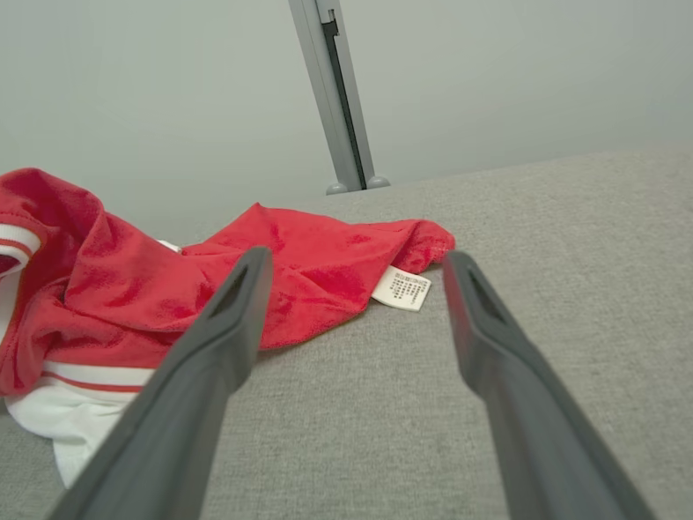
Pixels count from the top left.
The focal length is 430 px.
* **viewer distance to the garment near 92,278 (metres):** 0.230
* **viewer distance to pixel 361,464 (metres):** 0.186
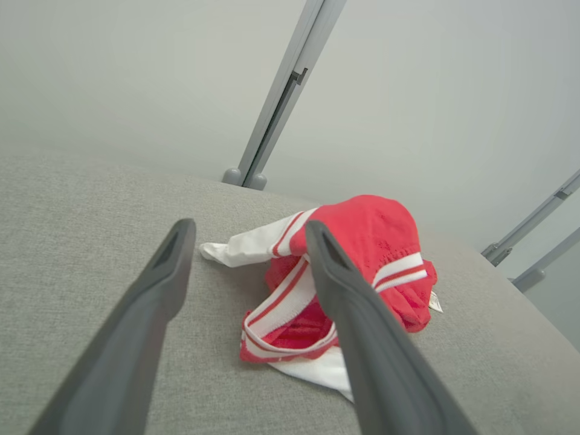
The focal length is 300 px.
* **viewer distance to pixel 548,418 (metres):** 0.324
* **viewer distance to pixel 98,100 (metres):** 0.519
